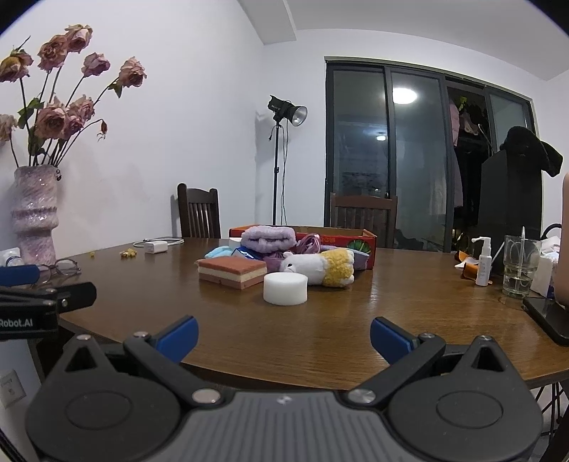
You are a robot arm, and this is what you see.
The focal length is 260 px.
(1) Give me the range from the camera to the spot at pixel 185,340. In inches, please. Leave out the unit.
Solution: 4.7
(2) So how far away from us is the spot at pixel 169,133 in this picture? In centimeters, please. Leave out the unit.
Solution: 100.1
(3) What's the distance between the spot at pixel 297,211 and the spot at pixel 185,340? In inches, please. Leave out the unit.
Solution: 85.4
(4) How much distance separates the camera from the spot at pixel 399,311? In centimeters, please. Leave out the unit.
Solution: 31.4
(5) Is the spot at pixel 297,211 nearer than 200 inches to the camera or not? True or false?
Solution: true
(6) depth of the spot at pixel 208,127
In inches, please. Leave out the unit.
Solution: 53.0
